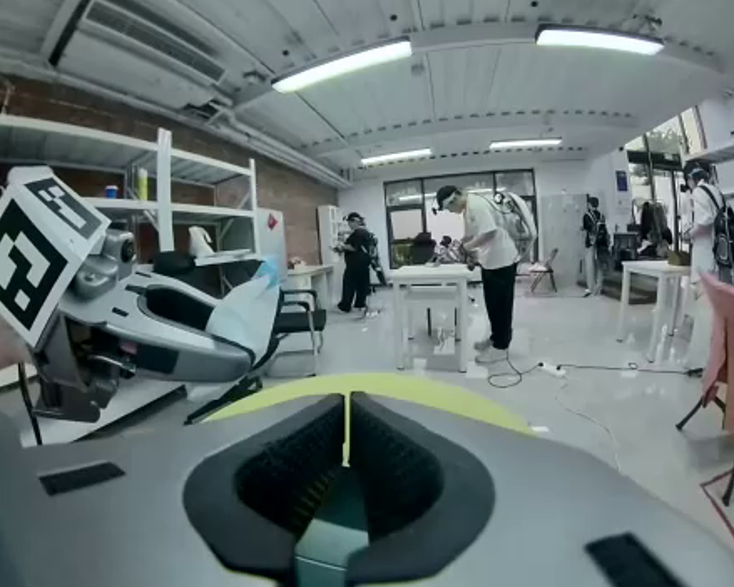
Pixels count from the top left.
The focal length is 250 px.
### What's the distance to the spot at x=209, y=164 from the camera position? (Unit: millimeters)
1872 mm.

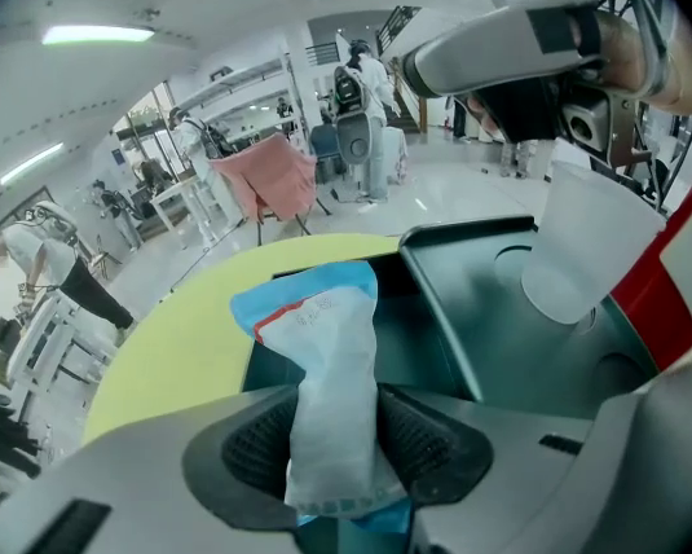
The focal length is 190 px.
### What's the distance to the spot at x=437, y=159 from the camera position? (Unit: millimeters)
3321 mm.

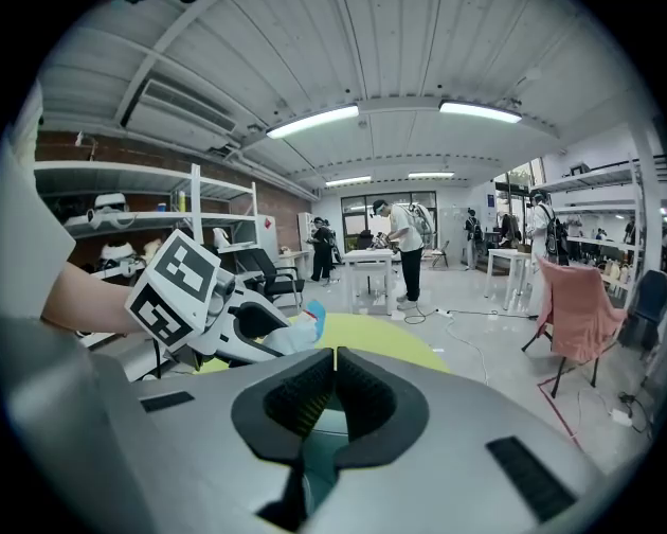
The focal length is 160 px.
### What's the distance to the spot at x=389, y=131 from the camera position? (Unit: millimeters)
2507 mm.

